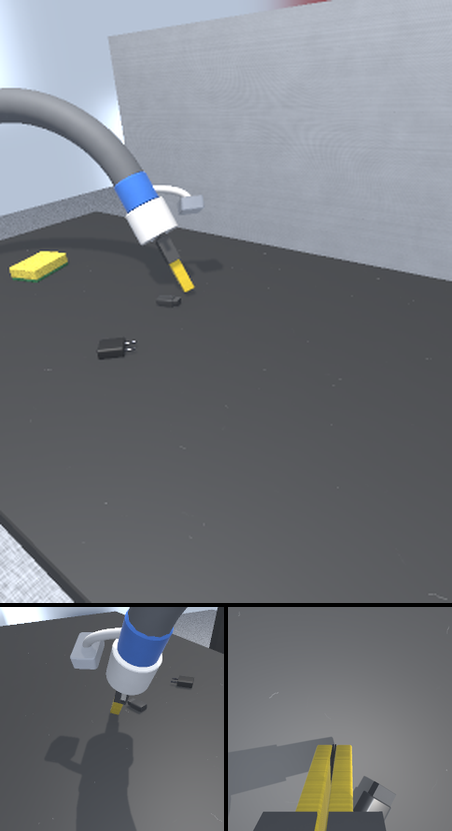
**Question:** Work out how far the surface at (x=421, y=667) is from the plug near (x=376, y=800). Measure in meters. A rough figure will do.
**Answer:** 0.12 m.

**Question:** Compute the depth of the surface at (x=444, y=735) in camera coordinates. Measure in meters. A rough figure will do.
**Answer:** 0.19 m.

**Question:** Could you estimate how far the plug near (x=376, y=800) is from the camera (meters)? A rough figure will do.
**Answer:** 0.14 m.

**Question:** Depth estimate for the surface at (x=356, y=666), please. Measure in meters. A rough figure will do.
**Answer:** 0.15 m.

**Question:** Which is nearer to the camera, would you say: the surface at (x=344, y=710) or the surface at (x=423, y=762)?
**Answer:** The surface at (x=344, y=710).

